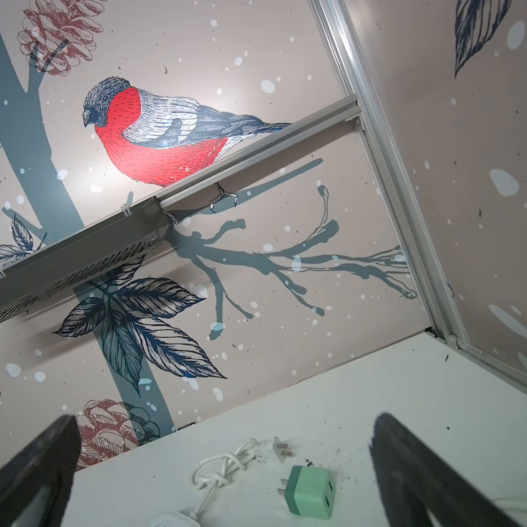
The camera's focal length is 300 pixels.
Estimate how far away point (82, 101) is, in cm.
59.9
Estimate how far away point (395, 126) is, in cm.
48.4
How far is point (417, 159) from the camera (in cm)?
46.2
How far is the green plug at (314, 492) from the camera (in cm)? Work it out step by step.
Physical span ≈ 5.3 cm
Opposite edges: (285, 487), (334, 496)
Span in pixels = sqrt((334 - 285)^2 + (496 - 487)^2) = 50 px
Distance = focal length * physical span / span in pixels = 300 * 5.3 / 50 = 31.8 cm
